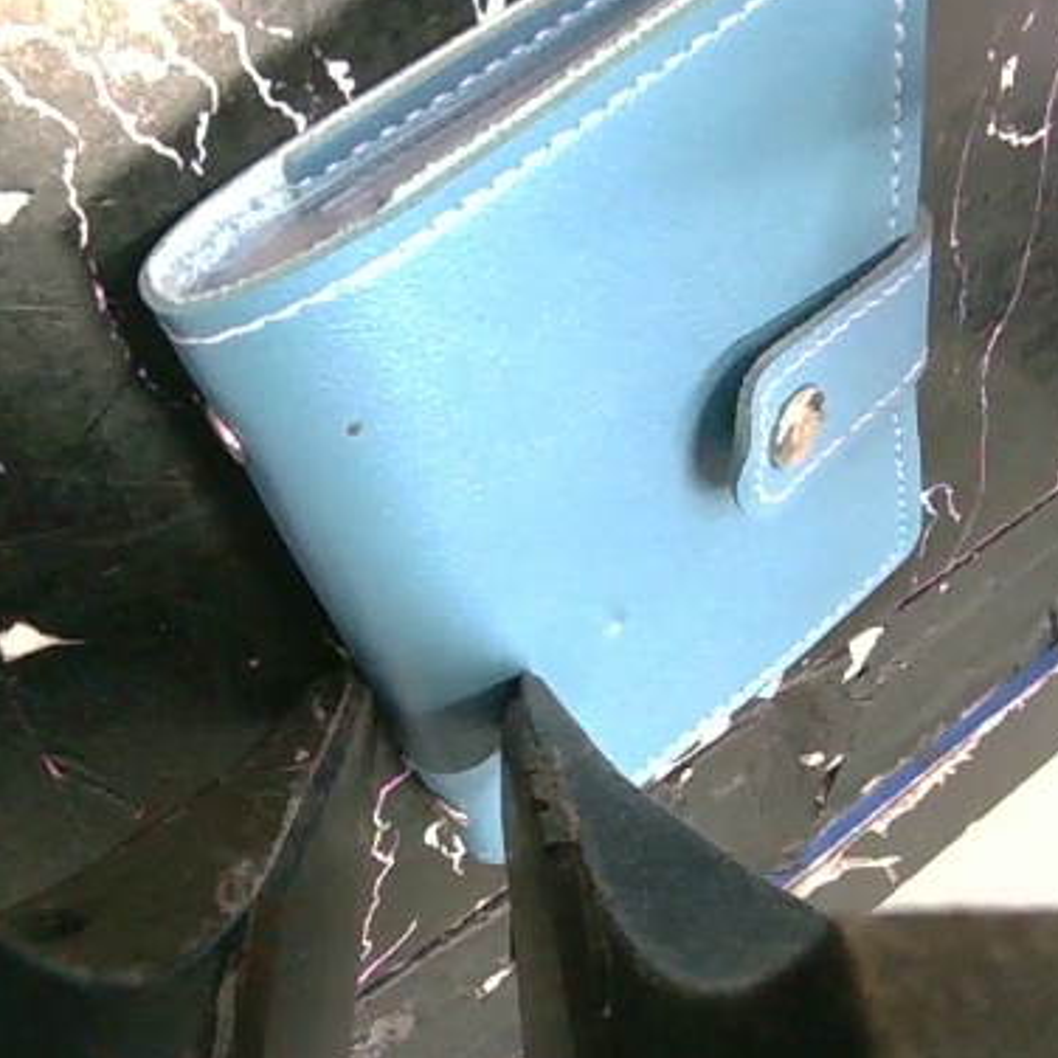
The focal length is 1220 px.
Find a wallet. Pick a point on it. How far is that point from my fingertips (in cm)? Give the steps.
Where the fingertips would meet: pixel (425, 683), depth ≈ 14.9 cm
Wallet: pixel (544, 308), depth ≈ 10.9 cm
Ahead = object depth - fingertip depth = 10.9 - 14.9 = -4.0 cm
Right of the fingertips ≈ 1.1 cm
Down from the fingertips ≈ -3.8 cm
Total distance = sqrt(ahead^2 + right^2 + down^2) = sqrt((-4.0)^2 + 1.1^2 + (-3.8)^2) = 5.6 cm
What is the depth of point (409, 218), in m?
0.10
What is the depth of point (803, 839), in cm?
27.1
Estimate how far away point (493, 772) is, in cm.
15.2
